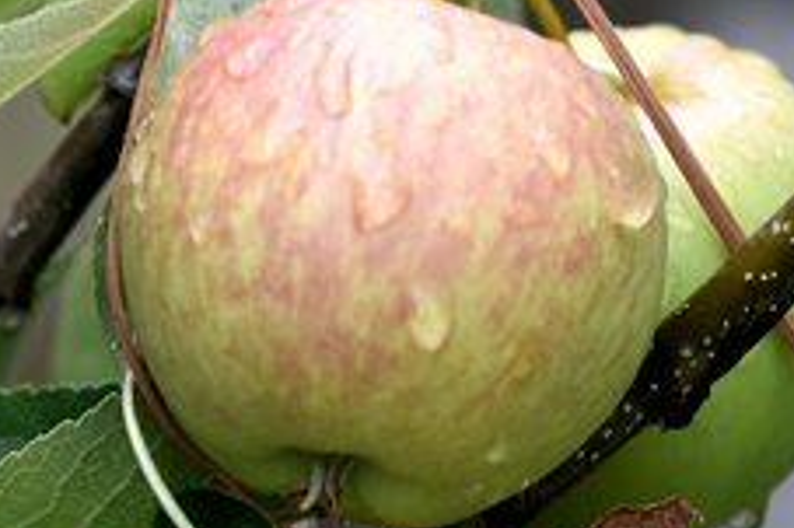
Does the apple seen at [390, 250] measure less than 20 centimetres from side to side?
Yes

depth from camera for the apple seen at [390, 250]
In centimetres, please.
54.9 centimetres

